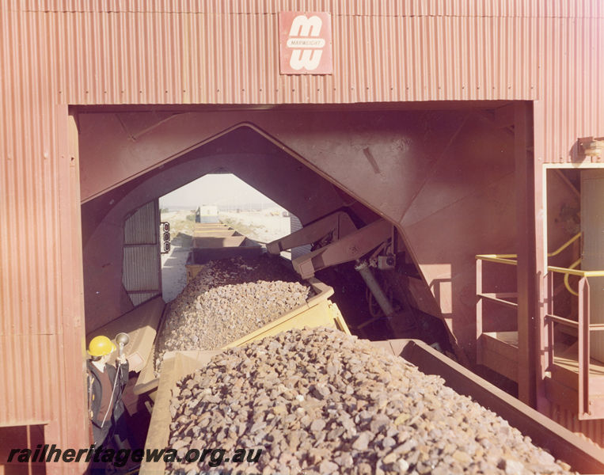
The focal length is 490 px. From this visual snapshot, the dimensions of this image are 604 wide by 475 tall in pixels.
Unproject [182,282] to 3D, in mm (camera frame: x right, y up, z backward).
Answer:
(-4535, -1697, -18609)

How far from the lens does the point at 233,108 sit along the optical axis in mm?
5059

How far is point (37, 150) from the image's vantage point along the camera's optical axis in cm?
443

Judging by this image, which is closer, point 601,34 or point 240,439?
point 240,439

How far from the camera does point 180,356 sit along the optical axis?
452cm

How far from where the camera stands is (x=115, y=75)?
4535 mm

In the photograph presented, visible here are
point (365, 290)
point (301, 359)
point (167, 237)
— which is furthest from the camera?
point (167, 237)

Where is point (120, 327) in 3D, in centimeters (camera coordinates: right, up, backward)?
(-327, -162, -886)

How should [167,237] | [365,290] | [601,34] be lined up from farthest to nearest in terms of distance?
[167,237], [365,290], [601,34]

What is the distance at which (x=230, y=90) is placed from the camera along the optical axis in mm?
4668

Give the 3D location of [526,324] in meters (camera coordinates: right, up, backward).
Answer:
(2.22, -0.86, -4.85)

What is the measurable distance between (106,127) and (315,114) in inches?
94.1

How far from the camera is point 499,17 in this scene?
4883 mm

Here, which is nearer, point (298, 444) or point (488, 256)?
point (298, 444)

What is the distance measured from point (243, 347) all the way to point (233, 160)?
18.1 feet

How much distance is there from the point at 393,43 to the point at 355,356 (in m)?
3.03

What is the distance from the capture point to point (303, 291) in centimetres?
673

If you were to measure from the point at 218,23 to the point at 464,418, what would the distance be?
13.1 ft

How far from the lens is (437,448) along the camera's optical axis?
8.36 ft

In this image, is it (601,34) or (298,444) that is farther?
(601,34)

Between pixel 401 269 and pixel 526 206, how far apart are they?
2618mm

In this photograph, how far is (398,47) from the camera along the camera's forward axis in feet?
15.8

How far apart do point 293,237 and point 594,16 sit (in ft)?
19.8
